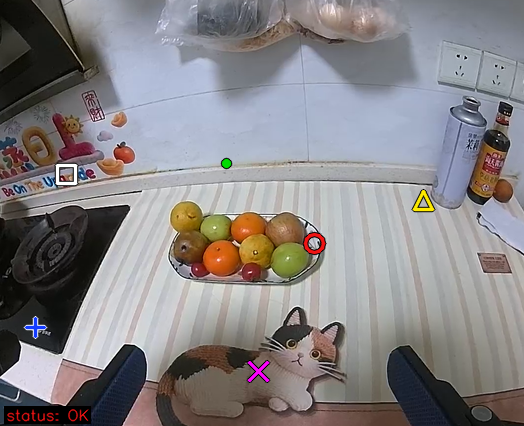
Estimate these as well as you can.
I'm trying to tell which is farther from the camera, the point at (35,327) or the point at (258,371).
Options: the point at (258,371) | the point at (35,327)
the point at (35,327)
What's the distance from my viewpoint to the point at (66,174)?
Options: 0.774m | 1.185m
0.774m
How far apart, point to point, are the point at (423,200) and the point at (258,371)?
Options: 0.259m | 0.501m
0.501m
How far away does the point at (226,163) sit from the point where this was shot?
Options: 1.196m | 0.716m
0.716m
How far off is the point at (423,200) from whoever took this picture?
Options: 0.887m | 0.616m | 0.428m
0.616m
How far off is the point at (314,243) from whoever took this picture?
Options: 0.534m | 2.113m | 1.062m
0.534m
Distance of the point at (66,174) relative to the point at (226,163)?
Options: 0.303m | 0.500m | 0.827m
0.500m
